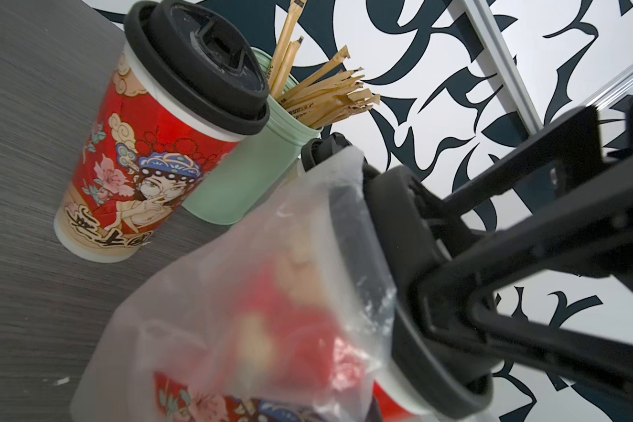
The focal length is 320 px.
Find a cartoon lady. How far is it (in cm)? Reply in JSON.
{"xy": [166, 171], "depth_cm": 20.1}
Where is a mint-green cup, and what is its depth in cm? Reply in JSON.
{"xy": [252, 166], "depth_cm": 32.7}
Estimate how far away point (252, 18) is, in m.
0.505
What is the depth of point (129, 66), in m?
0.170
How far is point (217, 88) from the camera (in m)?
0.174
